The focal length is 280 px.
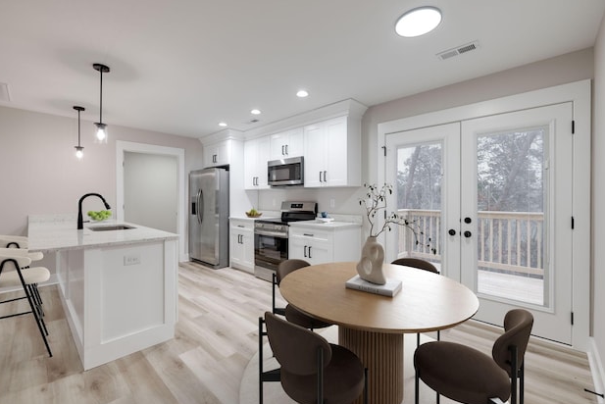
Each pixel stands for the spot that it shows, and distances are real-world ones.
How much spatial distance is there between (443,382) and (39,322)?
124 inches

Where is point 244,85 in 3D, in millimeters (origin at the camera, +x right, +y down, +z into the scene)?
(-631, -1267, 3042)

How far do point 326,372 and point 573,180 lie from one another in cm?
254

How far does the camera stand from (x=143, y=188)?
643 cm

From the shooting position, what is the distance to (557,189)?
7.78 ft

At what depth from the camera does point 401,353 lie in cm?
168

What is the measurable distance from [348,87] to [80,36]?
2401mm

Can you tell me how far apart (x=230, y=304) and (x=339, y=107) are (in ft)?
9.03

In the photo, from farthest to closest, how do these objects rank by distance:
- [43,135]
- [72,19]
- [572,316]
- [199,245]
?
1. [199,245]
2. [43,135]
3. [572,316]
4. [72,19]

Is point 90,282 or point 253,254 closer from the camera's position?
point 90,282

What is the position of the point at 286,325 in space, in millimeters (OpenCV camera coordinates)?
(-63, 495, 1126)

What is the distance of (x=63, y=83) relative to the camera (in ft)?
9.78

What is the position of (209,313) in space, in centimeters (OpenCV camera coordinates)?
(-101, 120, 303)

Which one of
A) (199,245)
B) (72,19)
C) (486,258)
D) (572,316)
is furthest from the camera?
(199,245)

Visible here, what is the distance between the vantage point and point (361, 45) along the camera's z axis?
2.23m

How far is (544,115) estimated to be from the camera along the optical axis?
95.7 inches

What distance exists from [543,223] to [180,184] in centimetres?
546

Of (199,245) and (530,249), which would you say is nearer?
(530,249)

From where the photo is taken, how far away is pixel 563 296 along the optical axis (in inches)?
93.4

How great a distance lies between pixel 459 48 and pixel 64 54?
3311 millimetres

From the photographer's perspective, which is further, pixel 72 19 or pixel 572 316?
pixel 572 316

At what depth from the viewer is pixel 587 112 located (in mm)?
2224

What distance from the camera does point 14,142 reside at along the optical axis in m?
3.85
